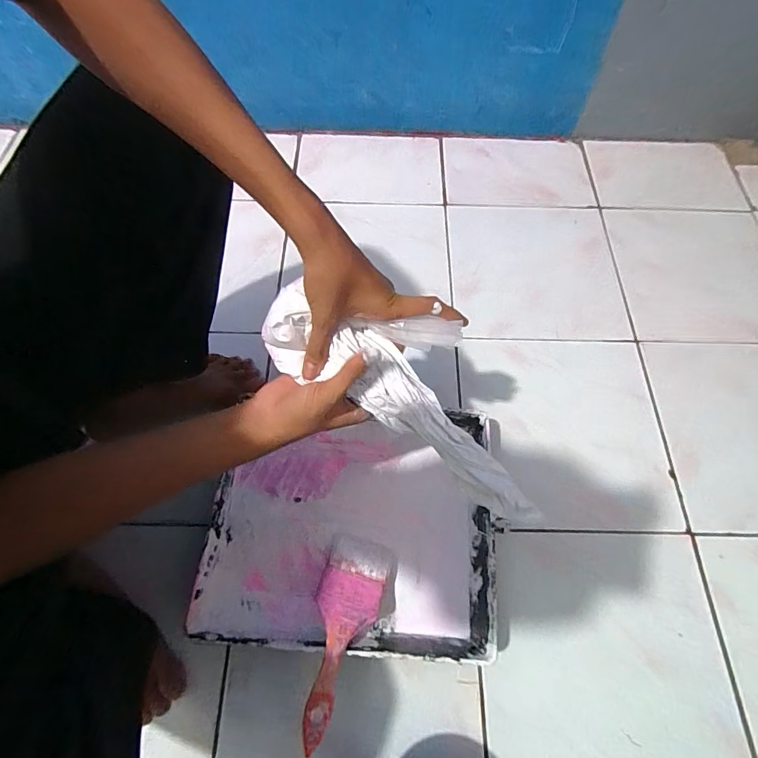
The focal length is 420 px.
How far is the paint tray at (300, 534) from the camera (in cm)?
55.0
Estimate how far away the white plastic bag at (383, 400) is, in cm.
38.2
